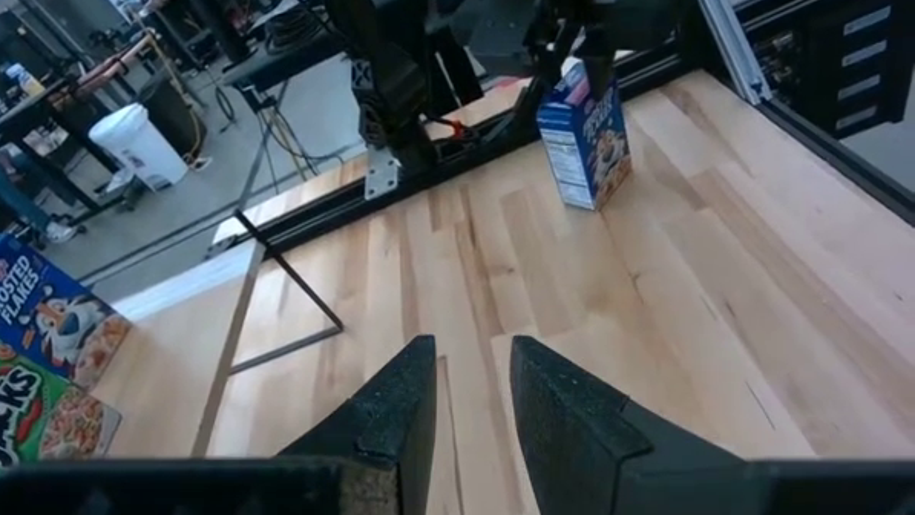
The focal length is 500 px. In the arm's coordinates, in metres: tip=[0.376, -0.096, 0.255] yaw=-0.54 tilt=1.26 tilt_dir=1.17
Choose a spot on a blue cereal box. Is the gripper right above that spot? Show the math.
Blue cereal box: at (3, 288)
Where the gripper would land: below the image
Gap right in the image ≈ -0.363 m
Gap up in the image ≈ 0.201 m
Image right, in the arm's axes = (cos(yaw), sin(yaw)) = (cos(-0.54), sin(-0.54)) = (0.858, -0.514)
Image up, in the arm's axes = (-sin(yaw), cos(yaw)) = (0.514, 0.858)
Move = gap right · image right + gap up · image up = -0.363 · (0.858, -0.514) + 0.201 · (0.514, 0.858) = (-0.208, 0.359) m
Goal = tip + move = (0.376, -0.096) + (-0.208, 0.359) = (0.168, 0.263) m
Length of the move = √((-0.208)² + 0.359²) = 0.415 m
Lined up (within 0.02 m)? 0.415 ≥ 0.02, so no
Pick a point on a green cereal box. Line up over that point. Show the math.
Green cereal box: at (17, 417)
Where the gripper would land: below the image
Gap right in the image ≈ -0.305 m
Gap up in the image ≈ 0.098 m
Image right, in the arm's axes = (cos(yaw), sin(yaw)) = (cos(-0.54), sin(-0.54)) = (0.858, -0.514)
Image up, in the arm's axes = (-sin(yaw), cos(yaw)) = (0.514, 0.858)
Move = gap right · image right + gap up · image up = -0.305 · (0.858, -0.514) + 0.098 · (0.514, 0.858) = (-0.211, 0.241) m
Goal = tip + move = (0.376, -0.096) + (-0.211, 0.241) = (0.165, 0.145) m
Length of the move = √((-0.211)² + 0.241²) = 0.320 m
Already lined up (within 0.02 m)? 0.320 ≥ 0.02, so no
